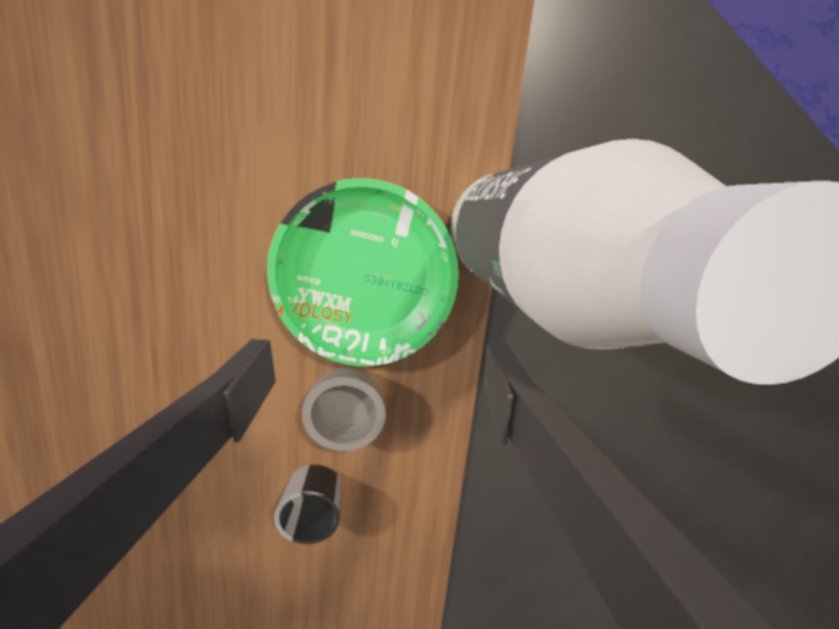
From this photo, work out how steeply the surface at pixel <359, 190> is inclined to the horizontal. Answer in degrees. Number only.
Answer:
50
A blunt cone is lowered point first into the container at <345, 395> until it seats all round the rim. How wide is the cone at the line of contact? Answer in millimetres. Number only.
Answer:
33
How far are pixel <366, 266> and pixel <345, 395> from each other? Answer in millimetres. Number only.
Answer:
71
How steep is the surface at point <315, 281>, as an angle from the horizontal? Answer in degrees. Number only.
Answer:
0
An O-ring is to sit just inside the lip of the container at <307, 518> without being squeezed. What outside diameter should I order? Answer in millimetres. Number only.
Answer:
30
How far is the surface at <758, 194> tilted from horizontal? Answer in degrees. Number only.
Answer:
90
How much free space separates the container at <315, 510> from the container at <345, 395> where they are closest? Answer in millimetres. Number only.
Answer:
25
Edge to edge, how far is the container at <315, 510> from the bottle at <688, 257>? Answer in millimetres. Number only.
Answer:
139
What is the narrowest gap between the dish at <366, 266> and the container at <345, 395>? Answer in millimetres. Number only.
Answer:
5
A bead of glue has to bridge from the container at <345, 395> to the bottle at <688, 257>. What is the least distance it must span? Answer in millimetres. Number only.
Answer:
76
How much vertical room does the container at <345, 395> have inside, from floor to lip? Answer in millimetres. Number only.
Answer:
15
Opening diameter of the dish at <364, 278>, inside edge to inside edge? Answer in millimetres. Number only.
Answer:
83
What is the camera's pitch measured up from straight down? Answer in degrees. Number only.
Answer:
17
